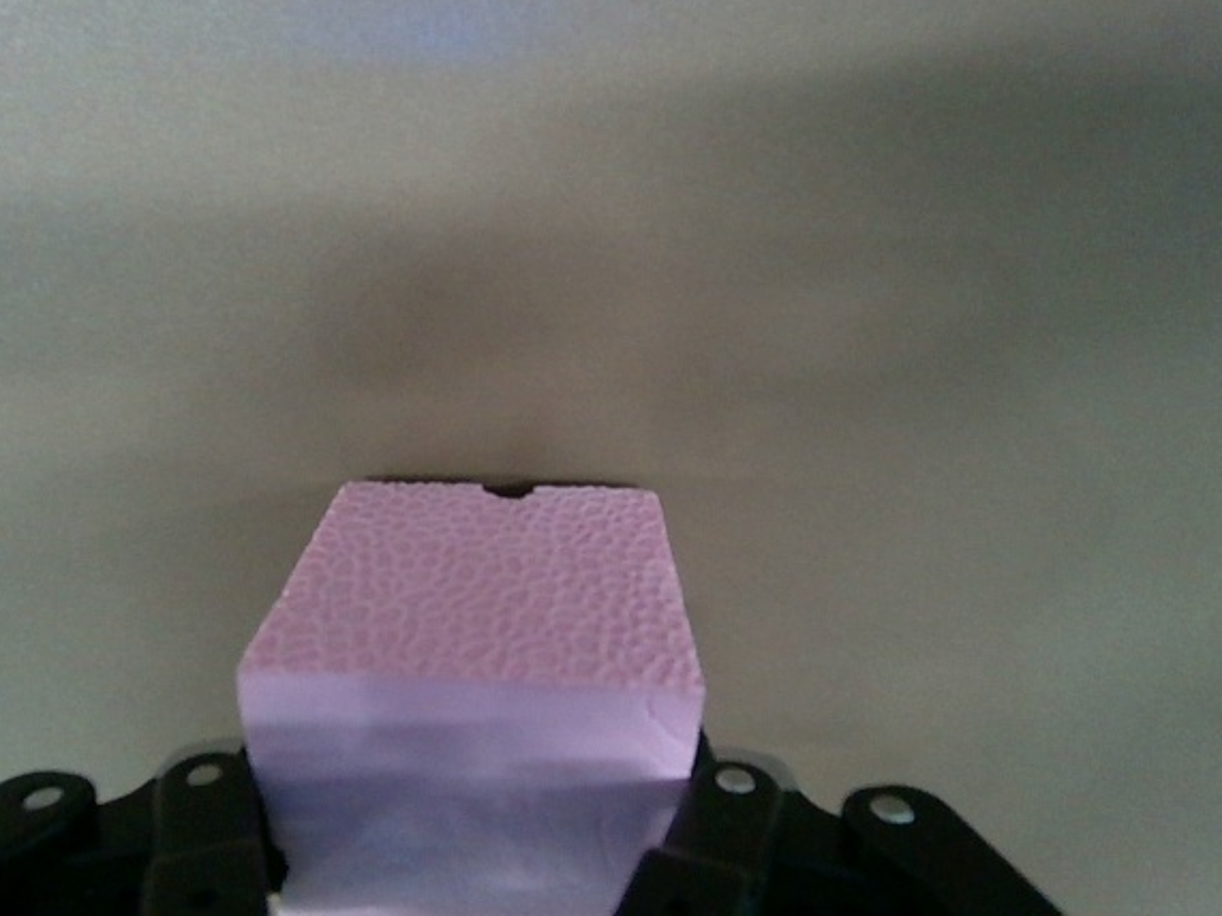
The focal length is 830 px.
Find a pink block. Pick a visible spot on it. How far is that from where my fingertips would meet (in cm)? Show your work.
Where the fingertips would meet: pixel (491, 725), depth ~ 16.4 cm
Pink block: pixel (474, 681), depth ~ 10.3 cm
Forward = object depth - fingertip depth = 10.3 - 16.4 = -6.1 cm
Right of the fingertips ~ 0.2 cm
Down from the fingertips ~ -2.9 cm
Total distance = sqrt(forward**2 + right**2 + down**2) = sqrt((-6.1)**2 + 0.2**2 + (-2.9)**2) = 6.8 cm
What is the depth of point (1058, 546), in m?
0.172
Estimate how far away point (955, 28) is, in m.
0.129
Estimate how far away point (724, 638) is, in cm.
17.9
